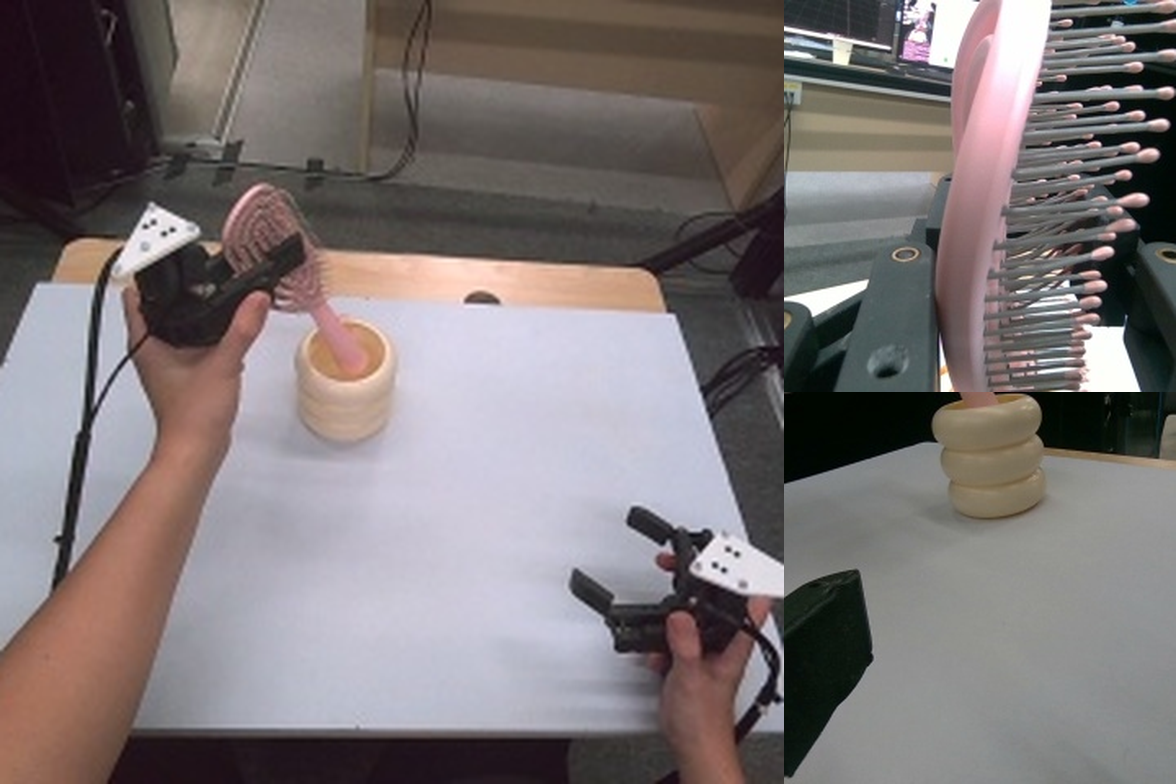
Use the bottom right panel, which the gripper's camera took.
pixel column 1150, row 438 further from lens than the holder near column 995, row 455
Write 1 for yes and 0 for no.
1
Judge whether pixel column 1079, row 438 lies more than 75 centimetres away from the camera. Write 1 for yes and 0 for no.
1
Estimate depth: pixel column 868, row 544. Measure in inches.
Roughly 13.8 inches from the viewpoint.
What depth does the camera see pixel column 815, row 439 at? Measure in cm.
It's about 79.6 centimetres away.
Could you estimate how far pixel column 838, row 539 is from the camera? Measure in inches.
Its depth is about 14.6 inches.
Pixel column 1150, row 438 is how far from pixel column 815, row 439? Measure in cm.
Straight line: 166.7 centimetres.
